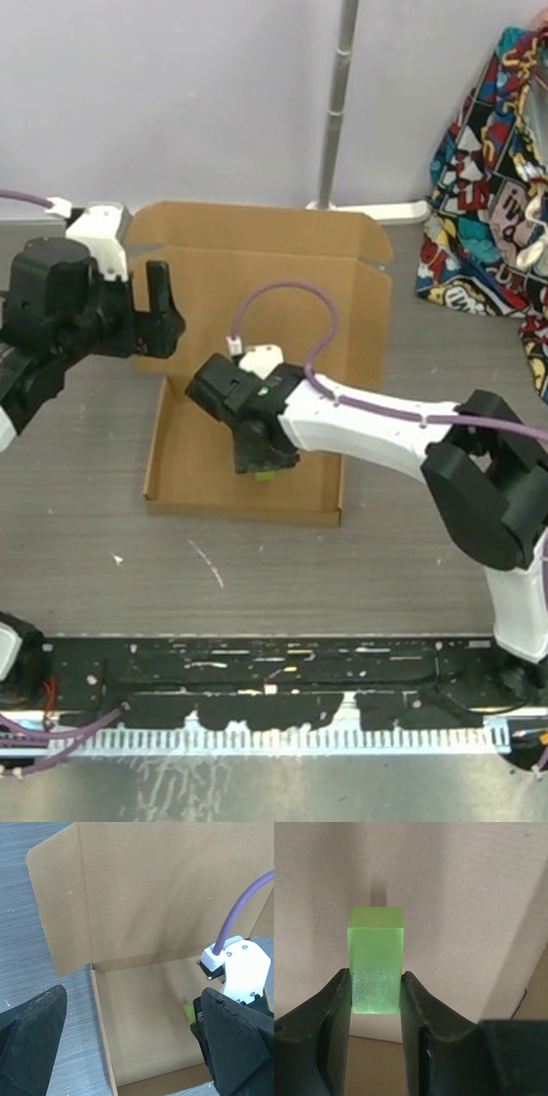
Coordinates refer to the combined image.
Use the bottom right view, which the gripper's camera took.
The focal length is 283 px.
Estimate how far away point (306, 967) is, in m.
0.180
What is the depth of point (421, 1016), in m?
0.084
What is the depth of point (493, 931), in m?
0.172
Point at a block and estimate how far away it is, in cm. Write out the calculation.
Pixel: (375, 959)
Opposite edges: (376, 907), (376, 1014)
Span in pixels = 1014 - 907 = 107 px
Real span: about 5.4 cm
Depth = focal length * real span / span in pixels = 283 * 5.4 / 107 = 14.3 cm
